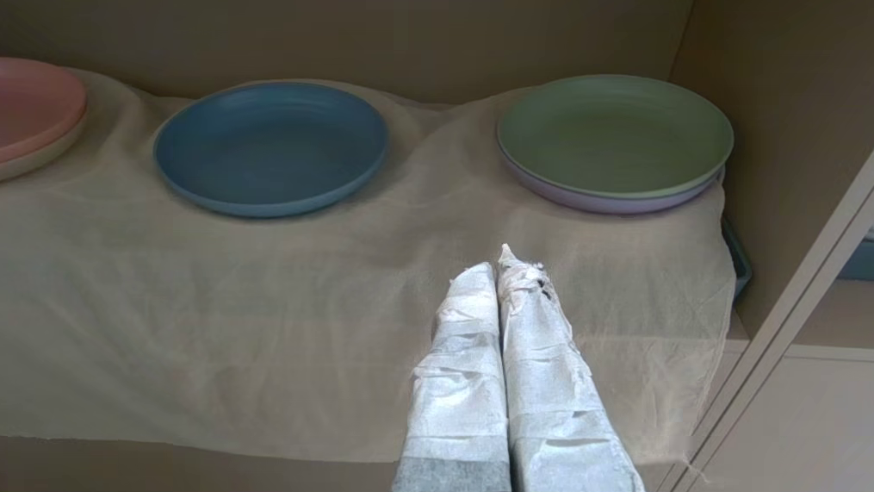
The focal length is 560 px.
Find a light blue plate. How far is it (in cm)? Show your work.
Pixel: (272, 145)
Edge pixels: (153, 150), (387, 150)
Size in the image = 387 - 153 = 234 px
Real size ≈ 19.4 cm
Distance = focal length × real size / size in the image = 560 × 19.4 / 234 = 46.4 cm
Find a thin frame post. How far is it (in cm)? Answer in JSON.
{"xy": [836, 254], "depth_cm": 39.6}
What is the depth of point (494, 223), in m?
0.437
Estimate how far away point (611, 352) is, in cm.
45.5
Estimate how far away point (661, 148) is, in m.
0.484
